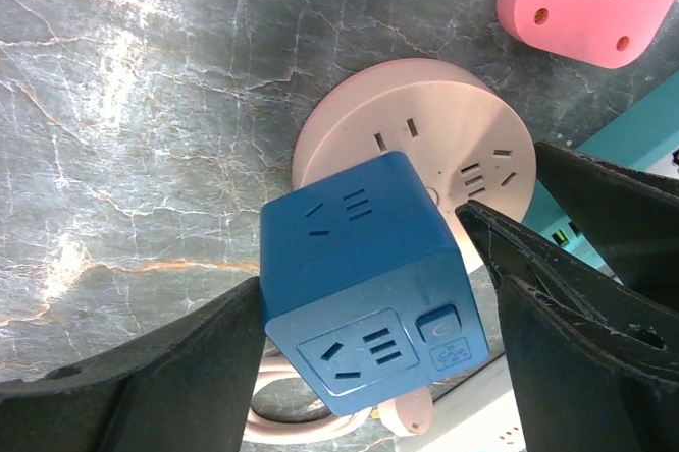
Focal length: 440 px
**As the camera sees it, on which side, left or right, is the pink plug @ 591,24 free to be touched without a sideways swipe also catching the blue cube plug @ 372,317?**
Right.

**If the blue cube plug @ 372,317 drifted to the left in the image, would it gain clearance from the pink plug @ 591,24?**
Yes.

